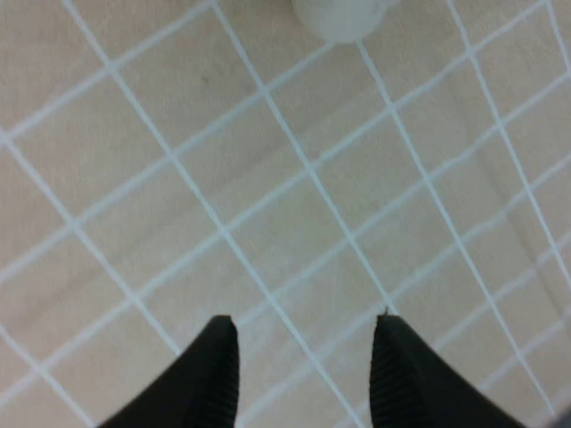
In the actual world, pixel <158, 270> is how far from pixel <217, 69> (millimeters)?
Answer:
About 90 millimeters.
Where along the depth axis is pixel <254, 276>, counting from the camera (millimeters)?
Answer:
That's 250 millimeters.
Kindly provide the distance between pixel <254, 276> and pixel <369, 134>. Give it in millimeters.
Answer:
Approximately 86 millimeters.
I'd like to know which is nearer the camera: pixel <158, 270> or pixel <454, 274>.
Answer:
The nearer one is pixel <158, 270>.
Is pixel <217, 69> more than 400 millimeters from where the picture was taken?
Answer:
no
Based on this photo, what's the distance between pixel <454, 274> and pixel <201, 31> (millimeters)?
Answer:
About 175 millimeters, straight-line.
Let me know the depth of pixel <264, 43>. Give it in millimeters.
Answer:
The camera is 229 millimeters from pixel <264, 43>.
